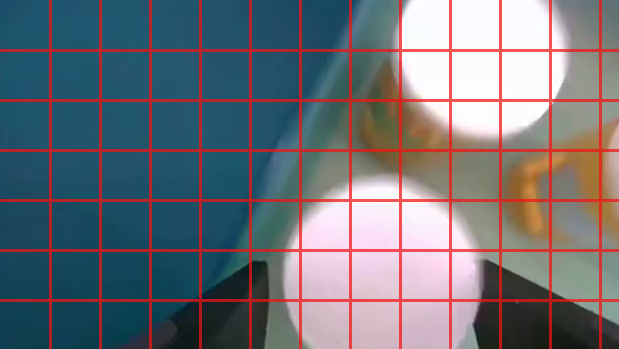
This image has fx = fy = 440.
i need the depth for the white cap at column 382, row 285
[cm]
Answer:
8.2 centimeters
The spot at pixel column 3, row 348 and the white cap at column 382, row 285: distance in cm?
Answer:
14.6 centimeters
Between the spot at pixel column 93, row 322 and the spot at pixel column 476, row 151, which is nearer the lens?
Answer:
the spot at pixel column 93, row 322
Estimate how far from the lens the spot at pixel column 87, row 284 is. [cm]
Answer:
15.9 centimeters
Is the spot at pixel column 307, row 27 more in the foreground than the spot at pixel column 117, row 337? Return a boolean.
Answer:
false
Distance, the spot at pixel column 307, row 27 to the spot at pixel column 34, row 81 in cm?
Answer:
10.7 centimeters
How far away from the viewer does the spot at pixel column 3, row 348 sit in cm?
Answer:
15.3 centimeters
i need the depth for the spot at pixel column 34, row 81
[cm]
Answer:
16.9 centimeters
